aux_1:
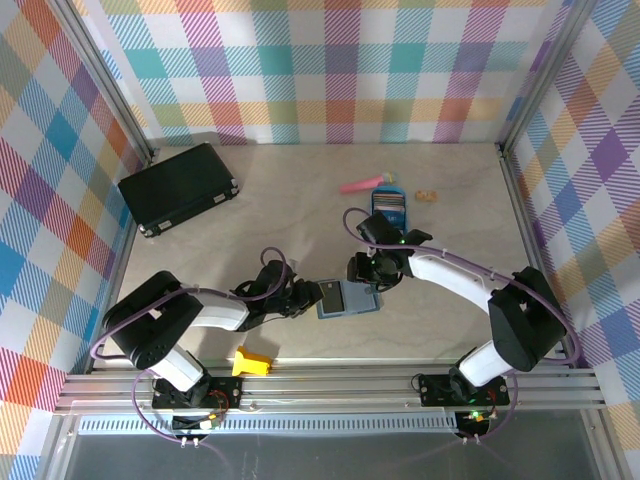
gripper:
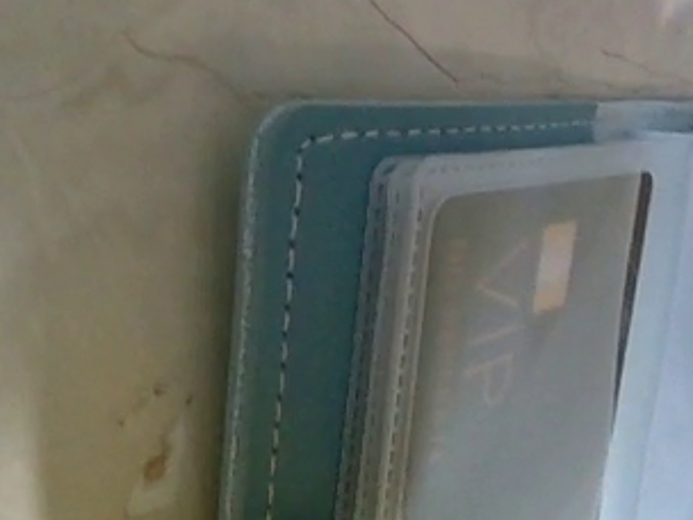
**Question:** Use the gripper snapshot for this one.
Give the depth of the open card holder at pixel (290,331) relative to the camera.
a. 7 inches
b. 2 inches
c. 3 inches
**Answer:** c

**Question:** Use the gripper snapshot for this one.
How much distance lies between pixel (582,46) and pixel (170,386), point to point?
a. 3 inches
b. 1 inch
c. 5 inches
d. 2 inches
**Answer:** a

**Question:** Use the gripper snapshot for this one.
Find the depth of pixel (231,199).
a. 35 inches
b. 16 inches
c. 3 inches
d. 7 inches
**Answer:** c

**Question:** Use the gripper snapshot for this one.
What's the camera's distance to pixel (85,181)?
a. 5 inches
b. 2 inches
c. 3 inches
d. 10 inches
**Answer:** c

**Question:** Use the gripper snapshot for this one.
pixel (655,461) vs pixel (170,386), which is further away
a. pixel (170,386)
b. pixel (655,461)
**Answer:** b

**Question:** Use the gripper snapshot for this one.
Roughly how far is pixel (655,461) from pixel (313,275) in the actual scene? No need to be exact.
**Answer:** 4 inches

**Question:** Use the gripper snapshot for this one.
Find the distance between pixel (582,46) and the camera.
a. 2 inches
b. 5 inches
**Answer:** b

